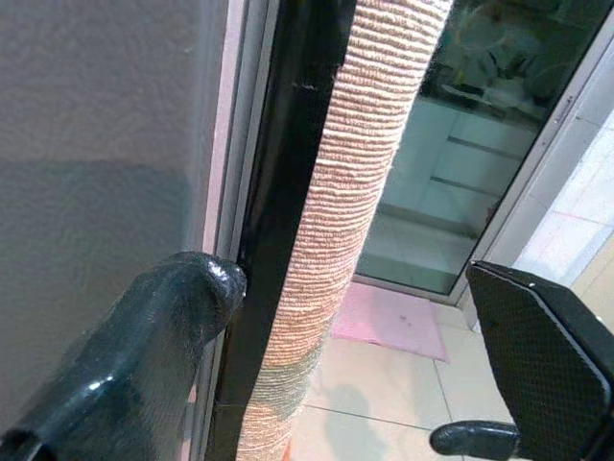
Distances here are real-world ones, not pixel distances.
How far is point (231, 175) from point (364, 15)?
0.044 m

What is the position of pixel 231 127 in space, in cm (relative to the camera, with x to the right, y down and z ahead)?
(-1.8, -2.2, 8.4)

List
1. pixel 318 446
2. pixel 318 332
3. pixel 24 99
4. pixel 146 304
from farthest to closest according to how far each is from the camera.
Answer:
pixel 318 446 → pixel 318 332 → pixel 24 99 → pixel 146 304

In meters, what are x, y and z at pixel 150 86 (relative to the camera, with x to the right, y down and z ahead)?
(-0.034, -0.030, 0.079)

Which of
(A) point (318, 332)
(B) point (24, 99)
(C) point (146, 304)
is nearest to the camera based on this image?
(C) point (146, 304)

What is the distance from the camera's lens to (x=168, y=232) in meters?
0.107

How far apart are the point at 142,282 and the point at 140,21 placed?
1.97 inches

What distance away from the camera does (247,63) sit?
77 millimetres

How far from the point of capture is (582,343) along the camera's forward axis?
0.064 metres

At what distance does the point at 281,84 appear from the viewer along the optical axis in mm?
75

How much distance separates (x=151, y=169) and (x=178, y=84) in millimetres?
23

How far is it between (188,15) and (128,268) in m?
0.070

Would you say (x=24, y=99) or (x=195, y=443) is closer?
(x=24, y=99)

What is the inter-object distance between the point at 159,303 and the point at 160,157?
4.1 cm

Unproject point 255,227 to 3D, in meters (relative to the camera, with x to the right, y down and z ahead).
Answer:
(-0.014, -0.001, 0.096)

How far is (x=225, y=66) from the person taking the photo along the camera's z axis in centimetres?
7.6

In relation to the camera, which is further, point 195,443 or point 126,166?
point 195,443

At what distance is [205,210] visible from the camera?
9.8 cm

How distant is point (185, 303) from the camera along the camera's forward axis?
73 mm

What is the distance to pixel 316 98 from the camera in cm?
7.6

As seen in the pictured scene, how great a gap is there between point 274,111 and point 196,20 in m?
0.025

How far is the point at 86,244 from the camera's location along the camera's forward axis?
0.108 m

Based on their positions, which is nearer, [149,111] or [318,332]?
[149,111]
